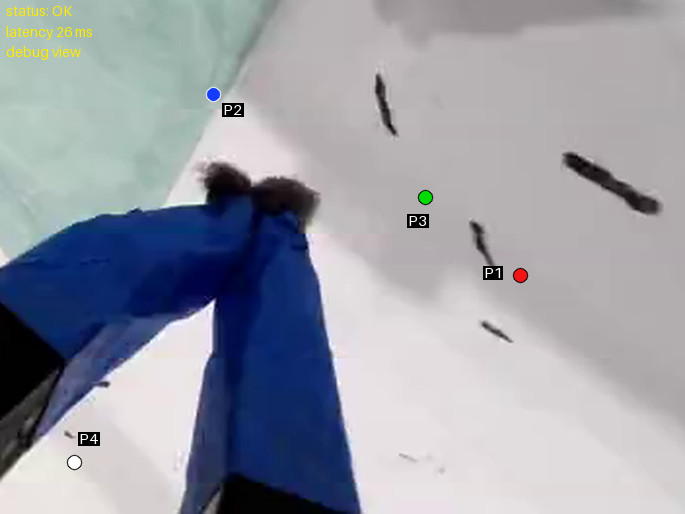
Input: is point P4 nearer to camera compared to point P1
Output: No.
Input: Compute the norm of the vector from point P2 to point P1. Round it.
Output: 0.09 meters.
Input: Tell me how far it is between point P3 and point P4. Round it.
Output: 0.20 meters.
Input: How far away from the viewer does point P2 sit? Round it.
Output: 0.24 meters.
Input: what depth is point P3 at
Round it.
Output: 0.21 meters.
